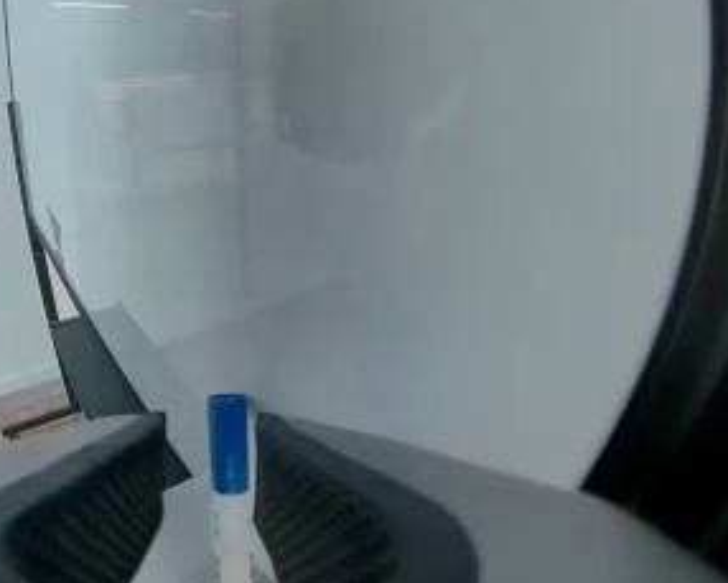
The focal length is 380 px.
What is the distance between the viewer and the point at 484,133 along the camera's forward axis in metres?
0.08

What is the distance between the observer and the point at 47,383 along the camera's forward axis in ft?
3.48

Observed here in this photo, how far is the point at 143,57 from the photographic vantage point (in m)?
0.15

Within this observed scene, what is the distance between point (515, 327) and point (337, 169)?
59 mm

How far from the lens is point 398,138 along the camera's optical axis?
0.294 ft

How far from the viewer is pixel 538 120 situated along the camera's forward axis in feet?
0.23

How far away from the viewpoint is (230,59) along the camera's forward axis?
11.2 cm

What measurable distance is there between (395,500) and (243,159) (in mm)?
112

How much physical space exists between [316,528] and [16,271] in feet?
4.24

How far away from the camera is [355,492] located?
73mm

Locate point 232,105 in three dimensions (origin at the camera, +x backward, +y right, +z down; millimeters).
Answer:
(-120, -43, -65)

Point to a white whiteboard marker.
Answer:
[225, 533]

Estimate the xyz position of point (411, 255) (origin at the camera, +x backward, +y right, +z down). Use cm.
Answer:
(-9.9, 1.2, -0.9)

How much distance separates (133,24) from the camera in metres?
0.14

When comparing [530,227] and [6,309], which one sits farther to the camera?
[6,309]

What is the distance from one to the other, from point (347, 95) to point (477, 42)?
3.6 centimetres

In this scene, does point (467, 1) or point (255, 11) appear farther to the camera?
point (255, 11)
